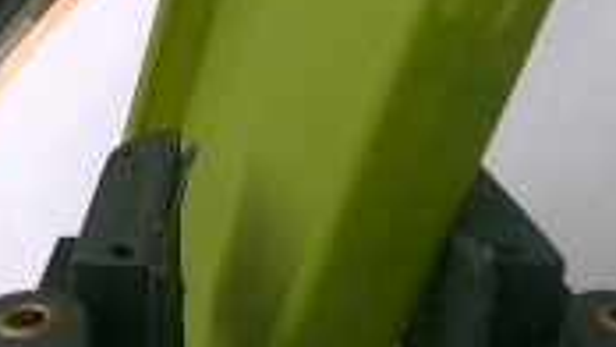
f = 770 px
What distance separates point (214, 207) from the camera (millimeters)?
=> It's about 119 millimeters away.
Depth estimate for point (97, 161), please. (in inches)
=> Depth: 12.1 inches.
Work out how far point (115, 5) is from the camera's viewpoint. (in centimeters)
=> Approximately 40.9 centimeters.
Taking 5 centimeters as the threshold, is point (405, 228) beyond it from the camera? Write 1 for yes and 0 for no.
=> 1
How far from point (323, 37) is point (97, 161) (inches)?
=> approx 9.2 inches
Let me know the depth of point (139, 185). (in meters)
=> Approximately 0.088 meters.
